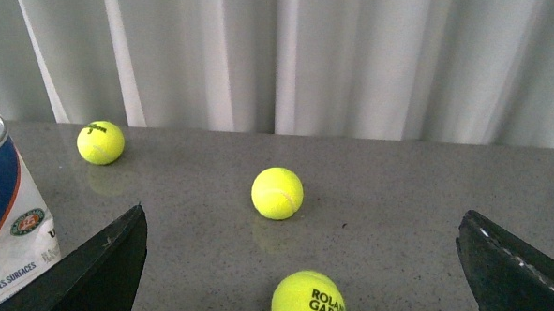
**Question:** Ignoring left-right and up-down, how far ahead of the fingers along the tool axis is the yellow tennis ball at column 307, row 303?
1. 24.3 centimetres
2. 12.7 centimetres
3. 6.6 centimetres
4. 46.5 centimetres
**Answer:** 2.

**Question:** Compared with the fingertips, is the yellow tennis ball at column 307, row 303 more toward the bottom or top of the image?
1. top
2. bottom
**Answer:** 2.

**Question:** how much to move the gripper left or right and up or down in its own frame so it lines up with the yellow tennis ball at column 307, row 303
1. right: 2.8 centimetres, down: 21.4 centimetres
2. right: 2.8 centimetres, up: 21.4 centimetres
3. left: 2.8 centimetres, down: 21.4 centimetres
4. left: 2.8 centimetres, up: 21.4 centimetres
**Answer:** 1.

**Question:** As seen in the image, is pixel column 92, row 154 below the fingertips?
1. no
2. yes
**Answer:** 1.

